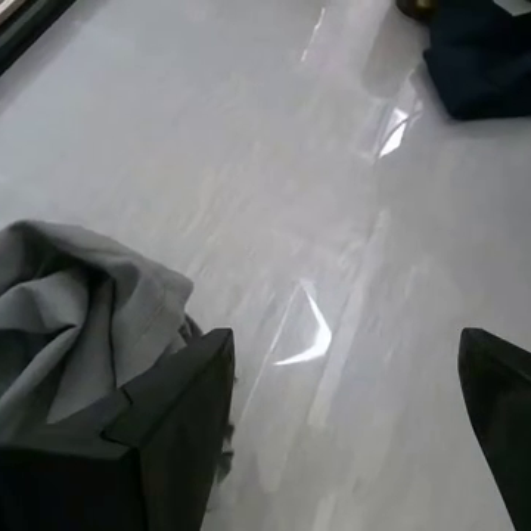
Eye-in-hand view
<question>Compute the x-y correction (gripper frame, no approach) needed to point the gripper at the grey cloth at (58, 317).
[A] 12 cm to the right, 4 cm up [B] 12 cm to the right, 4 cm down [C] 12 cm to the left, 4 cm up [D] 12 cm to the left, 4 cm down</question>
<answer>D</answer>
